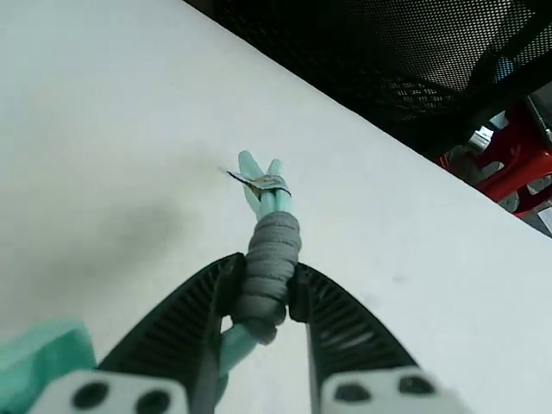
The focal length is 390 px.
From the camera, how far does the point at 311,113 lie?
0.33 meters

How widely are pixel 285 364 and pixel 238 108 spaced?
0.617 feet

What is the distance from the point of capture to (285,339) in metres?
0.24

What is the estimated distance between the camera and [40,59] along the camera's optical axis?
264mm

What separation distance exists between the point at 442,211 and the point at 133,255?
0.811ft

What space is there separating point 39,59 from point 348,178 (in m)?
0.24

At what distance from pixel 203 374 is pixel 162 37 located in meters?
0.29

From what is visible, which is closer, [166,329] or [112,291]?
[166,329]

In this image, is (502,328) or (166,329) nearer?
(166,329)

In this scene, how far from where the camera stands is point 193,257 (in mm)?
244

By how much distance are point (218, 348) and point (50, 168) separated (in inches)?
7.57

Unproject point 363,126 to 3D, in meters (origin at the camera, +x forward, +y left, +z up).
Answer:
(0.345, -0.072, 0.072)

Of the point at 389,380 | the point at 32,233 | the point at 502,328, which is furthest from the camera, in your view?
the point at 502,328

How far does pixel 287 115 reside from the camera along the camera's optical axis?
12.51 inches

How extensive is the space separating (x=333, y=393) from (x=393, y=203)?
25.6cm

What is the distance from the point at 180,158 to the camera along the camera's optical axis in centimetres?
26.8

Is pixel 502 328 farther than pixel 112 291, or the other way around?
pixel 502 328

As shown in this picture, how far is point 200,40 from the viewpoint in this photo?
322mm

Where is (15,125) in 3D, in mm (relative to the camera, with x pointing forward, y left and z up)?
(239, 164, 50)

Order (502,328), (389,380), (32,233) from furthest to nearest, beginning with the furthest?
1. (502,328)
2. (32,233)
3. (389,380)

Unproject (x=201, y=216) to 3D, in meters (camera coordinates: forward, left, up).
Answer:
(0.256, 0.054, -0.006)

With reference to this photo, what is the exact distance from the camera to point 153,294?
22.7 centimetres

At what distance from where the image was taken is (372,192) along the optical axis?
313 millimetres
